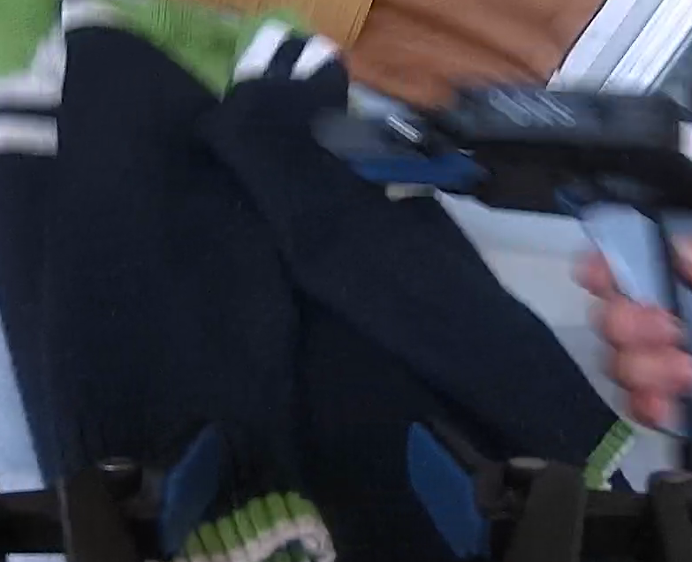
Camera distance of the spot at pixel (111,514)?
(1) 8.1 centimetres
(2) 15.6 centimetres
(1)
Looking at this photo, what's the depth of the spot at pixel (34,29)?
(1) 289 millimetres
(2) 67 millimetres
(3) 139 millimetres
(1)
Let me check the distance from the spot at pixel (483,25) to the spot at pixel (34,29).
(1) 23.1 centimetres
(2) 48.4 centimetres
(2)
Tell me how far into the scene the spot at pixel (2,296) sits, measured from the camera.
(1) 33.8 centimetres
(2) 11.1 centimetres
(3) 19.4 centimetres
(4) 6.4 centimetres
(3)
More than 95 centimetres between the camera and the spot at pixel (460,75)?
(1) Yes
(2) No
(2)
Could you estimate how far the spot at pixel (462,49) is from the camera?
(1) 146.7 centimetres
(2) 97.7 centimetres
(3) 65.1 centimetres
(3)
